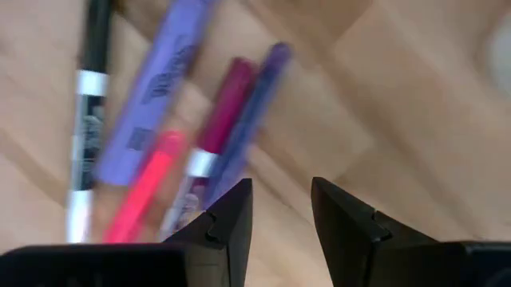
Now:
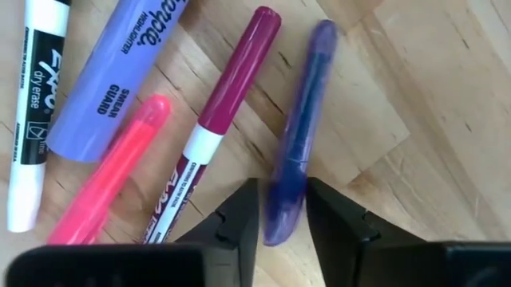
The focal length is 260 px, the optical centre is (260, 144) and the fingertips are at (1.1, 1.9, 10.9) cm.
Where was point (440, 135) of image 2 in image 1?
[400, 140]
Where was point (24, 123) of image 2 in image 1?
[77, 160]
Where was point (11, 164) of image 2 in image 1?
[68, 192]
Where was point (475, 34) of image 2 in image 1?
[413, 58]
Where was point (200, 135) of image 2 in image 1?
[203, 157]
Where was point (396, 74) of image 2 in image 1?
[354, 95]
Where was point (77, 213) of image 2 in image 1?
[119, 226]
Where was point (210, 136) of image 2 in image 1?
[210, 157]
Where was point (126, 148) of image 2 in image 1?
[151, 173]
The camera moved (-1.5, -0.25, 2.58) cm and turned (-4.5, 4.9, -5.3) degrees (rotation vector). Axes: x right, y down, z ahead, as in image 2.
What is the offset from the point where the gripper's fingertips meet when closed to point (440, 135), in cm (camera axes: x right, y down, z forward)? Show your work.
Same point in image 1: (400, 140)
Lens distortion: small
Corrected for the turn = (400, 140) rotated by (4.5, -4.9, 5.3) degrees = (374, 132)
Parallax in x = 374 - 440 = -66 px
Pixels from centre = 374 - 260 = 114 px
Depth = (focal length · move right - pixels from centre · move ahead) / parallax = (260 · (-1.5) - 114 · 2.58) / (-66) = (-390 - 294.12) / (-66) = -684.12 / (-66) = 10.4 cm
Right of the camera = (x - centre x) · depth / focal length = (440 - 260) · 10.4 / 260 = 7.2 cm
Down from the camera = (y - centre y) · depth / focal length = (135 - 144) · 10.4 / 260 = -0.4 cm
Offset = (right, down, depth) - fingertips = (7.2, -0.4, 10.4) - (1.1, 1.9, 10.9) = (6.1, -2.3, -0.5) cm
If I closed now, would that point be between the fingertips? no
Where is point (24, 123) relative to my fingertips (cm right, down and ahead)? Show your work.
Same point in image 1: (77, 160)
Lens distortion: small
Corrected for the turn = (77, 160) rotated by (4.5, -4.9, 5.3) degrees = (42, 121)
Parallax in x = 42 - 24 = 18 px
Pixels from centre = 42 - 260 = -218 px
Depth = (focal length · move right - pixels from centre · move ahead) / parallax = (260 · (-1.5) - (-218) · 2.58) / 18 = (-390 - (-562.44)) / 18 = 172.44 / 18 = 9.6 cm
Right of the camera = (x - centre x) · depth / focal length = (24 - 260) · 9.6 / 260 = -8.7 cm
Down from the camera = (y - centre y) · depth / focal length = (123 - 144) · 9.6 / 260 = -0.8 cm
Offset = (right, down, depth) - fingertips = (-8.7, -0.8, 9.6) - (1.1, 1.9, 10.9) = (-9.8, -2.7, -1.3) cm
If I closed now, would that point be between the fingertips? no
